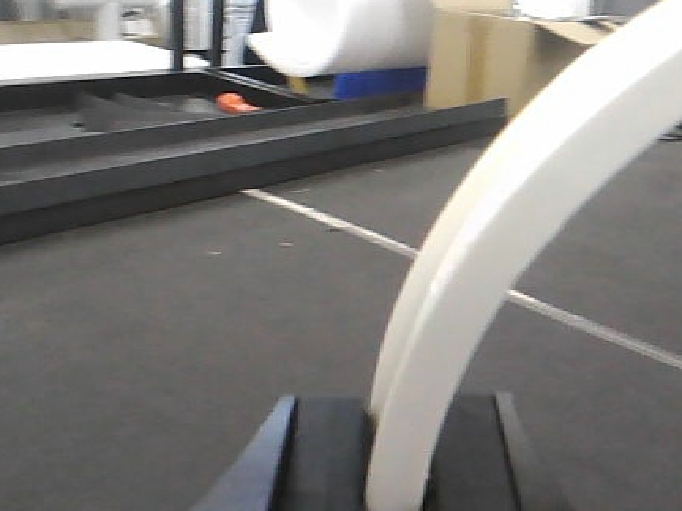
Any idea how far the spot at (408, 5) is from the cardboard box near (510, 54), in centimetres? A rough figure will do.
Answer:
30 cm
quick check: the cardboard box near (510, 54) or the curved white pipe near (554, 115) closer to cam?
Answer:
the curved white pipe
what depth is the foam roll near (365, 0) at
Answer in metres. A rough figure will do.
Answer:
1.71 m
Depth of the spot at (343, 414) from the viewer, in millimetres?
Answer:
113 mm
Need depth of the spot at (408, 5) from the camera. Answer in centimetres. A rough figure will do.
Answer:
177 cm
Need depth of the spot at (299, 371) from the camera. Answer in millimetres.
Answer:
753 mm
